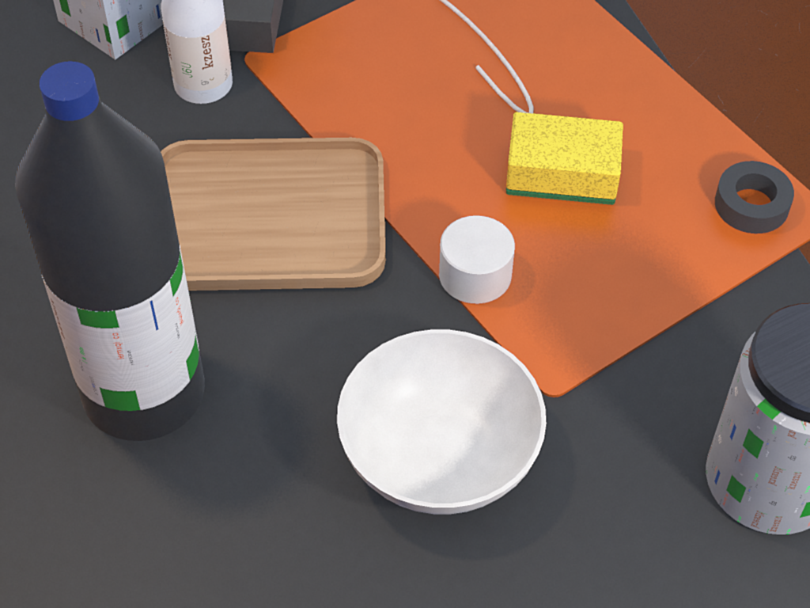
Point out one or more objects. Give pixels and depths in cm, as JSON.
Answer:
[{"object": "bowl", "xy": [441, 420], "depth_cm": 106.2}, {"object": "bottle", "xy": [111, 260], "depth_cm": 89.2}]

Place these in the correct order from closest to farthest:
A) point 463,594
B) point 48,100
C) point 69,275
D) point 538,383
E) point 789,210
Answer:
point 48,100
point 69,275
point 463,594
point 538,383
point 789,210

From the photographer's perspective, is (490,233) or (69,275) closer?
(69,275)

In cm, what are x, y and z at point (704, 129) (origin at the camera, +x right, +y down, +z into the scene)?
(24.4, -14.2, 122.7)

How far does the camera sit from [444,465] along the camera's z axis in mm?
1041

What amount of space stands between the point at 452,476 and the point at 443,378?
7.4cm

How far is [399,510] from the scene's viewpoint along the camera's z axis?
1025 millimetres

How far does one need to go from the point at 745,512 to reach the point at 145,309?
0.415 m

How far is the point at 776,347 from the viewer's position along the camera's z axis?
919 millimetres

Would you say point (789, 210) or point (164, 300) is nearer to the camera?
point (164, 300)

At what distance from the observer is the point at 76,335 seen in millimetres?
961

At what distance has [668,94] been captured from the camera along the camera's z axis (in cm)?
125.0

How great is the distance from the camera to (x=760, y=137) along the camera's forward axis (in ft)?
7.832

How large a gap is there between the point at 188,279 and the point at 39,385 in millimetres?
133

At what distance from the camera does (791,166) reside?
2352mm

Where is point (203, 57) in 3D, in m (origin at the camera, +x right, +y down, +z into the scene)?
(-0.161, -0.197, 1.204)

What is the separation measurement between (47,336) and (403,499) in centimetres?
31.1

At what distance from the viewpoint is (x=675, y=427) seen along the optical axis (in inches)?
41.91
